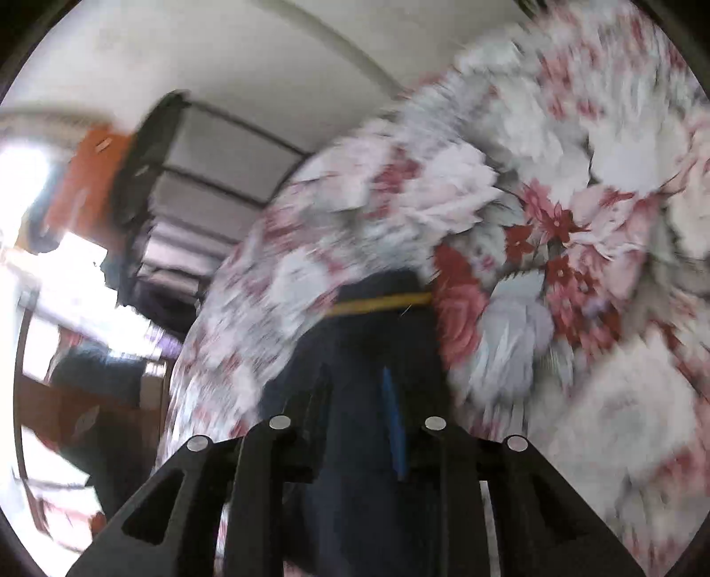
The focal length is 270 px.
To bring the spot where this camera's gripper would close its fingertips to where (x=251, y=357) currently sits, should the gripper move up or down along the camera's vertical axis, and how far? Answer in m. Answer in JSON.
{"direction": "down", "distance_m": 0.037}

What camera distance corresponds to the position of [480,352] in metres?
0.143

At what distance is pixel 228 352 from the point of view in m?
0.368

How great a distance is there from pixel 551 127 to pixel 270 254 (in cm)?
31.8

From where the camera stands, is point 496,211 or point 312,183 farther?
point 312,183

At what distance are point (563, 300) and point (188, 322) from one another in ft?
4.399

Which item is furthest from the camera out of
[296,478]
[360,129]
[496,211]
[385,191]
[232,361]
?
[232,361]

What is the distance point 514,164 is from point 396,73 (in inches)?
15.01

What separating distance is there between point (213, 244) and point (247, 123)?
56.7cm

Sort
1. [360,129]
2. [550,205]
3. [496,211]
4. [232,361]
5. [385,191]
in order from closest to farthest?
[550,205] < [496,211] < [385,191] < [360,129] < [232,361]

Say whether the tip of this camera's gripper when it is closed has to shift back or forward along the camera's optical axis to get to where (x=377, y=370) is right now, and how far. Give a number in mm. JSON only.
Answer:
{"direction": "forward", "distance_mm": 24}

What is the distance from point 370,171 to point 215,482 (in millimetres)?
249

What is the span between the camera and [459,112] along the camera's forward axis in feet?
0.537

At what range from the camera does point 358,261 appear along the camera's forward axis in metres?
0.232

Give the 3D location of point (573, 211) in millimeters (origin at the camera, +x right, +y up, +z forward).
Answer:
(119, 49, 109)

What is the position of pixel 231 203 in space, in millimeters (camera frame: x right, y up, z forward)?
(-428, 330, 816)

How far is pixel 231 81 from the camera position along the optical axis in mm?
455

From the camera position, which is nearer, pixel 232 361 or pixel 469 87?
pixel 469 87

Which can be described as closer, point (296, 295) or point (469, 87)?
point (469, 87)

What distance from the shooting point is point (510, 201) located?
138mm

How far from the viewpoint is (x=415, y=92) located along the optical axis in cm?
21.9

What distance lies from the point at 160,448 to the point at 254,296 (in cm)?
64.6

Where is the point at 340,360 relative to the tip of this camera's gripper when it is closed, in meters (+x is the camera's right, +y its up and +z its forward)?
(-0.012, 0.000, 0.037)

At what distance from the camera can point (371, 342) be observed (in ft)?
0.546

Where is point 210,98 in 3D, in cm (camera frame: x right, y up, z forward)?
(-38.2, 52.6, 48.3)

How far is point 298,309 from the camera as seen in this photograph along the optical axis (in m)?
0.291

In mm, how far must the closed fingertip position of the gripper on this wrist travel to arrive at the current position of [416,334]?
51
